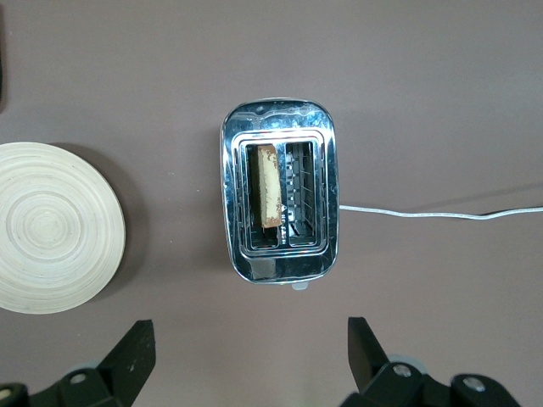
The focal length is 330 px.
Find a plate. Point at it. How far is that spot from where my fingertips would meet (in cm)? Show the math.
Where the fingertips would meet: at (251, 324), depth ≈ 16.4 cm
Plate: at (61, 214), depth ≈ 58.3 cm
Ahead = object depth - fingertip depth = 58.3 - 16.4 = 41.9 cm
Right of the fingertips ≈ -36.9 cm
Down from the fingertips ≈ -4.3 cm
Straight-line distance = √(ahead² + right² + down²) = √(41.9² + (-36.9)² + (-4.3)²) = 56.0 cm
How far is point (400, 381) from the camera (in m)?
0.099
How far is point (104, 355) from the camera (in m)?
0.638
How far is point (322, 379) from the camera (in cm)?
67.3
